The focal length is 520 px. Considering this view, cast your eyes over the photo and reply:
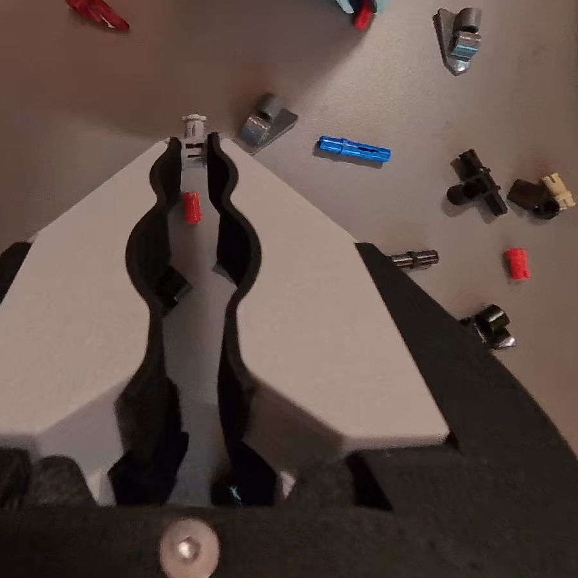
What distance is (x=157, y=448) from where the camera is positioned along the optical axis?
16.8 cm

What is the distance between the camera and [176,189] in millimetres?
121

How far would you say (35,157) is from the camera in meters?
0.156

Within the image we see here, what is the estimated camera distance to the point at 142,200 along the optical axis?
0.099m

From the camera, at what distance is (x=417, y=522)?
0.065 meters

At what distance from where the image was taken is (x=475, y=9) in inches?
7.13

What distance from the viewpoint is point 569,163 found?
0.197 meters

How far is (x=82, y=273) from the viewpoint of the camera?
83 mm
